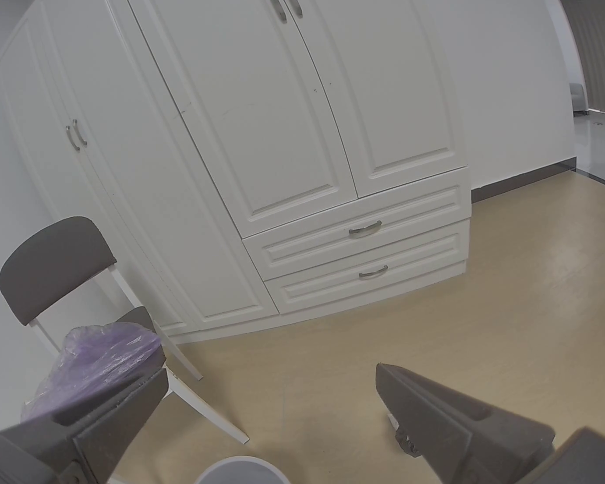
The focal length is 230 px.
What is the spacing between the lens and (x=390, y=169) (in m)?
0.667

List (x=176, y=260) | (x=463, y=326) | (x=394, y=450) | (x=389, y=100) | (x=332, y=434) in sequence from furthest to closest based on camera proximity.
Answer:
(x=176, y=260), (x=463, y=326), (x=389, y=100), (x=332, y=434), (x=394, y=450)

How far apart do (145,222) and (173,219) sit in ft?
0.387

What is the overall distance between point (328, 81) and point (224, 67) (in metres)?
0.284

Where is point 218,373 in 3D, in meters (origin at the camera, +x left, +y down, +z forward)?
(0.333, 0.539, 0.801)

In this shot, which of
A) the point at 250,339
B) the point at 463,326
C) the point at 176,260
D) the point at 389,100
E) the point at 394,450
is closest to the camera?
the point at 394,450

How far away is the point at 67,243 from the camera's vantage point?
0.446 meters

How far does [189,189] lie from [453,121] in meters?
0.849

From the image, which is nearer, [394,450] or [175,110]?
[394,450]

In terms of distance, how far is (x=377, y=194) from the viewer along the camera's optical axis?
69.5 centimetres

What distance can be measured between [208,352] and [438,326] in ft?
3.143

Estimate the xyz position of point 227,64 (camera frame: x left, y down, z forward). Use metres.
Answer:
(0.186, -0.488, 0.509)

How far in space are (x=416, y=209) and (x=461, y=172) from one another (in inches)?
7.79

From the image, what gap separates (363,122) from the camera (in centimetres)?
60.5

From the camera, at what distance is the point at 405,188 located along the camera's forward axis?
68.9cm

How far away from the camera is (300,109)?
0.582 metres

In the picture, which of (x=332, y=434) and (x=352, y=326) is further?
(x=352, y=326)

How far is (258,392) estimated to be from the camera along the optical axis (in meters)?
0.686

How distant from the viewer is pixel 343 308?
0.917 metres

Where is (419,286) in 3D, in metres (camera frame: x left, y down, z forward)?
(-0.477, 0.173, 0.876)

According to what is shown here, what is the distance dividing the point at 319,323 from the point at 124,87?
43.35 inches

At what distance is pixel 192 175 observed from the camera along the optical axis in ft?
2.103

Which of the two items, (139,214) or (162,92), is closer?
(162,92)
